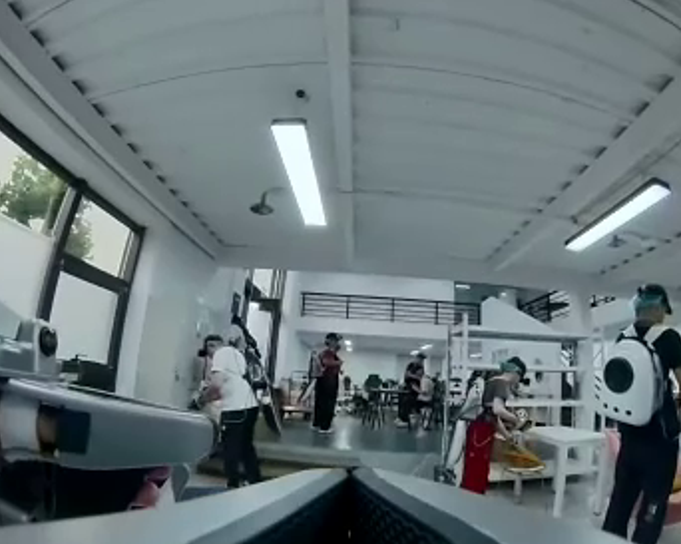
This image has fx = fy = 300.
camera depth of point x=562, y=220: 2.4 m
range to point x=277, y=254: 4.2 m
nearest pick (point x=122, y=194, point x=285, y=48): point x=285, y=48
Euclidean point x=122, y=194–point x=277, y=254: 2.1 m
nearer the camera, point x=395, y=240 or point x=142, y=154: point x=142, y=154
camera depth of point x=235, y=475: 2.4 m
